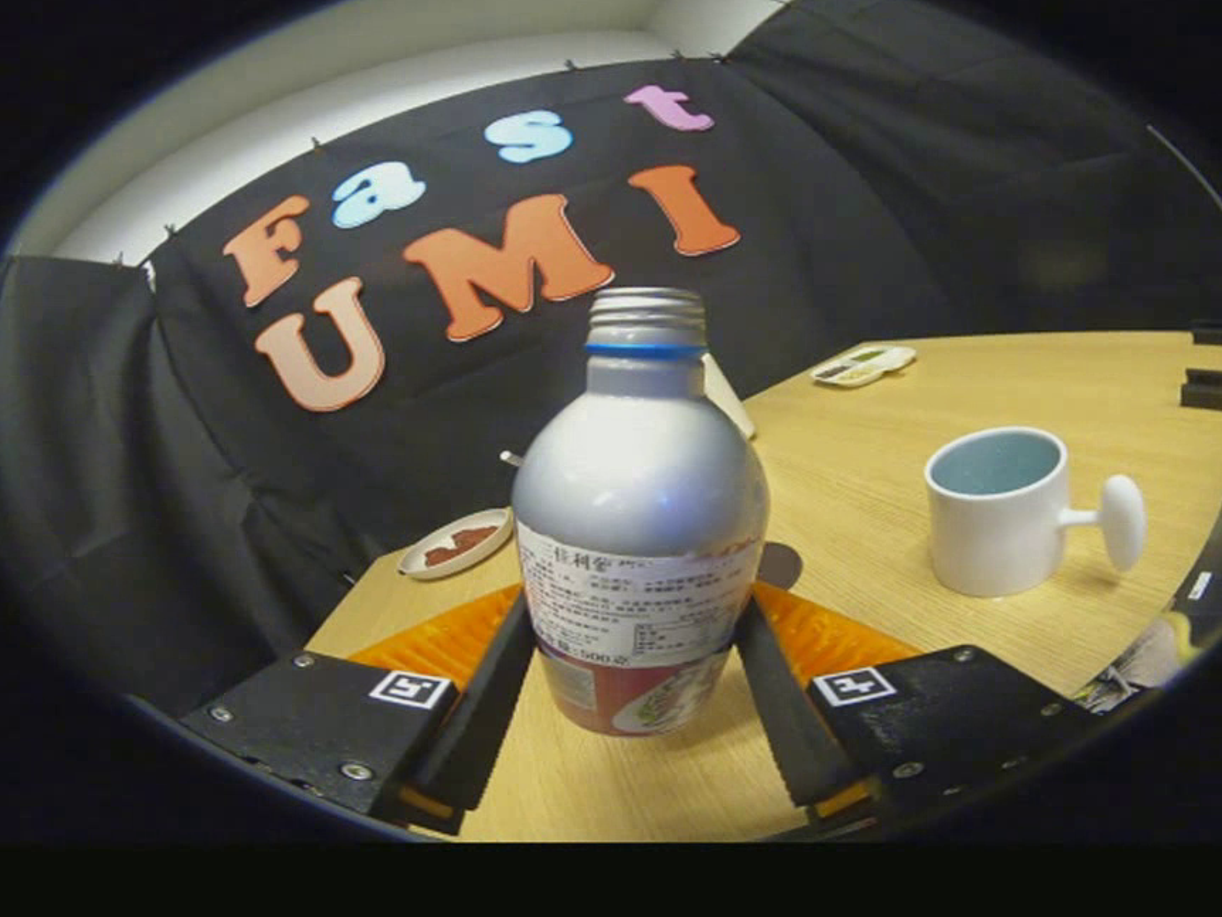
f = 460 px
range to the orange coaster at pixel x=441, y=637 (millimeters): 101
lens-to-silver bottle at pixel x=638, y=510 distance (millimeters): 89
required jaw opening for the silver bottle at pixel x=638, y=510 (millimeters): 57
